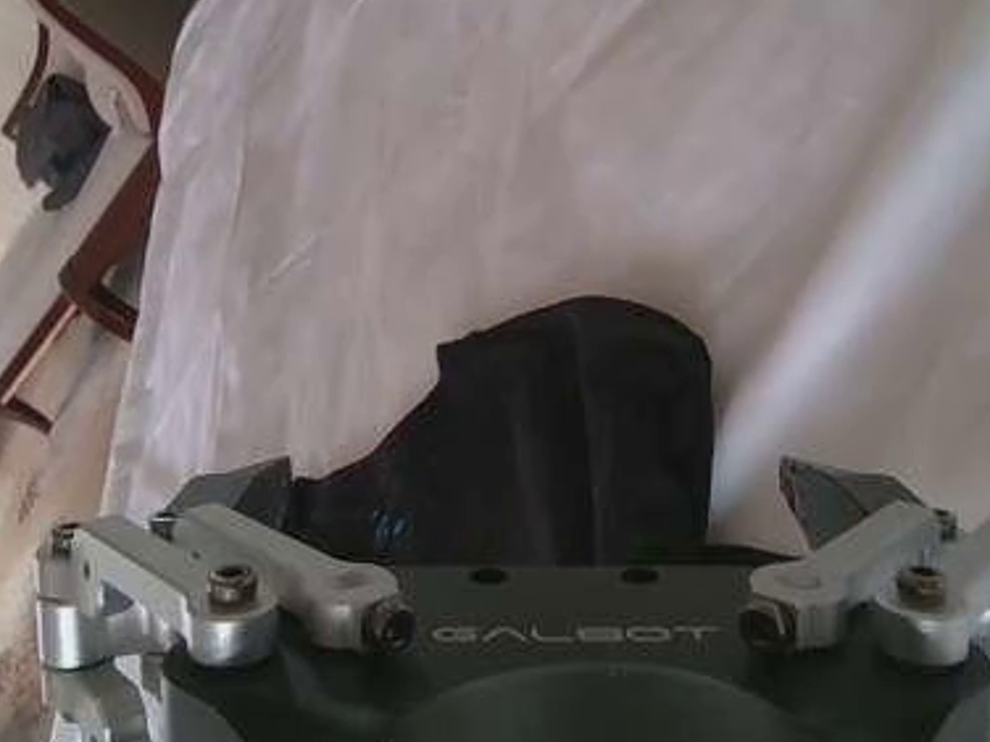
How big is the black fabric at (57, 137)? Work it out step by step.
Actual size ~ 37.9 cm
Opposite edges: (34, 185), (83, 86)
Apparent size = sqrt((83 - 34)**2 + (185 - 86)**2) = 110 px
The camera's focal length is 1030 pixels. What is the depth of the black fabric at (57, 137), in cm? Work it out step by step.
Depth = focal length * actual size / apparent size = 1030 * 37.9 / 110 = 354.9 cm
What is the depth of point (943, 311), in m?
0.353
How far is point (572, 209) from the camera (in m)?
0.550
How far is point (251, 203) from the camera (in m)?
0.968
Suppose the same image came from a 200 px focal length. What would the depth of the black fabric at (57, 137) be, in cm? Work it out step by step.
Depth = focal length * actual size / apparent size = 200 * 37.9 / 110 = 68.9 cm
